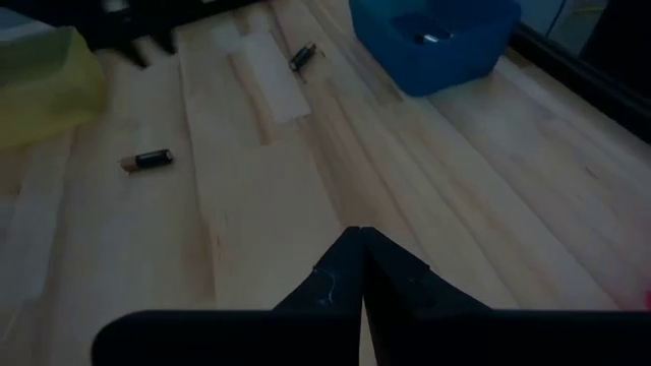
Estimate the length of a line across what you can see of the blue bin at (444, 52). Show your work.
True size ≈ 15.0 cm
Edge pixels: (367, 48), (505, 48)
Apparent size = 505 − 367 = 138 px
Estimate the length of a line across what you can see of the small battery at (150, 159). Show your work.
True size ≈ 5.2 cm
Edge pixels: (121, 166), (172, 155)
Apparent size = √((172 − 121)² + (166 − 155)²) = 52 px
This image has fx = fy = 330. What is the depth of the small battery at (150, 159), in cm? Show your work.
Distance = focal length × true size ÷ apparent size = 330 × 5.2 ÷ 52 = 33.0 cm
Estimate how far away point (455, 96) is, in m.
0.349
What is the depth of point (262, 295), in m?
0.245
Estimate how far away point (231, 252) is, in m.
0.270
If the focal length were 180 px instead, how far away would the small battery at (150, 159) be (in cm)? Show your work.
Distance = focal length × true size ÷ apparent size = 180 × 5.2 ÷ 52 = 18.0 cm
